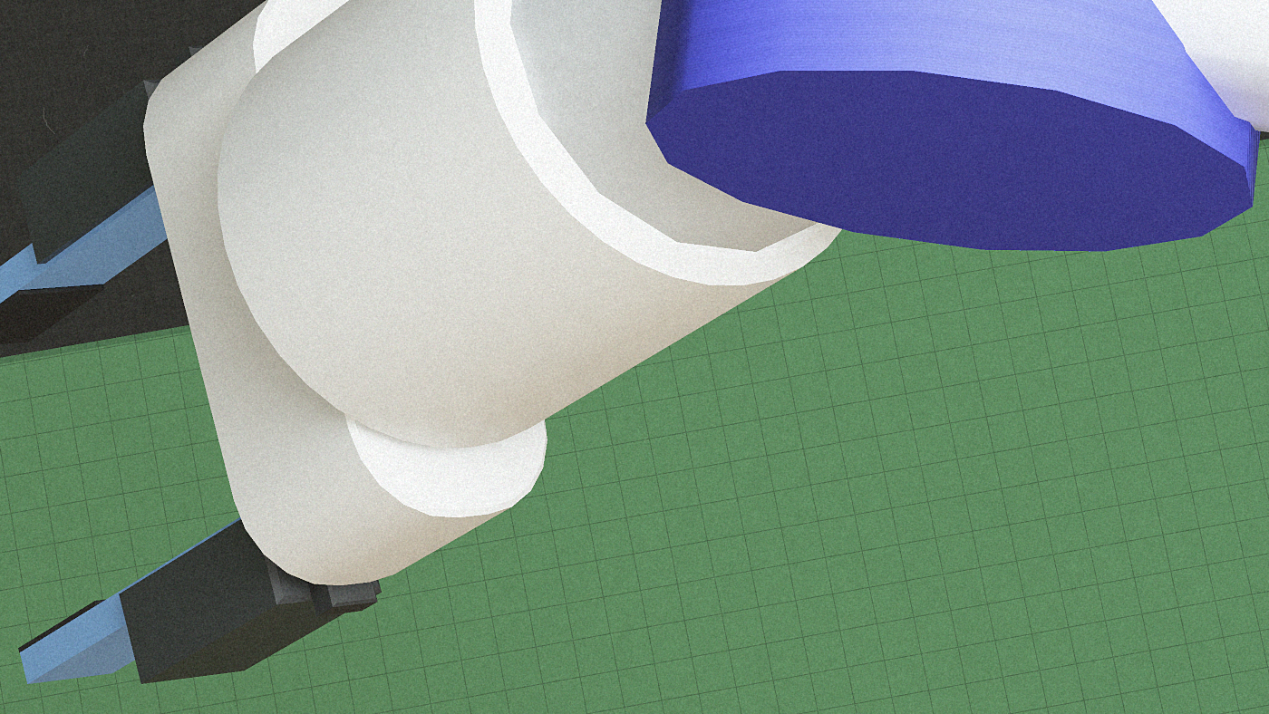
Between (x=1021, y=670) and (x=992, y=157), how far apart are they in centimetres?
51.3

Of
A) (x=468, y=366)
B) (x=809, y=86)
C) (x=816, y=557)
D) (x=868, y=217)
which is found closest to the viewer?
(x=809, y=86)

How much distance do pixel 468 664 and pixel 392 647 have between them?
18 mm

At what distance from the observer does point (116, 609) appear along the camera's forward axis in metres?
0.878

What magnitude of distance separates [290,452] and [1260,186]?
0.455m

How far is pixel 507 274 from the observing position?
2.484 ft

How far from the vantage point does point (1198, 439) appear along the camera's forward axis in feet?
3.962

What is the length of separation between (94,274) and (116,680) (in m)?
0.299

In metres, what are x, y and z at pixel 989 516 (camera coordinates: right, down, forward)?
(0.081, 0.036, 1.201)

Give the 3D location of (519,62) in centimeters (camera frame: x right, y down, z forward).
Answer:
(-1.6, -4.2, 74.1)

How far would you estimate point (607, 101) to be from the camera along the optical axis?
0.730m

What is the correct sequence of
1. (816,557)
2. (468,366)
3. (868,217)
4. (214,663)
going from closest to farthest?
(868,217) → (468,366) → (214,663) → (816,557)

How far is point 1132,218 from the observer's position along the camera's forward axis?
711 mm

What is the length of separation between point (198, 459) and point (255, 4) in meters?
0.942

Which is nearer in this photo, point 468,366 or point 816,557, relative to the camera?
point 468,366

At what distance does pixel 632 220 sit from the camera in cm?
74.3

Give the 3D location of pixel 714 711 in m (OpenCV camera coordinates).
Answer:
(0.018, 0.080, 1.188)

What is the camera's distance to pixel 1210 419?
1.209 m

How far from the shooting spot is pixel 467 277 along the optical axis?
761mm

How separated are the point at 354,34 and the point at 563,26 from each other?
0.052 metres

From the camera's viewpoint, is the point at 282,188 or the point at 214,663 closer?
the point at 282,188

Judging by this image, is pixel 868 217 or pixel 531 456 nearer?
pixel 868 217

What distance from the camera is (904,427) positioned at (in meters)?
1.205
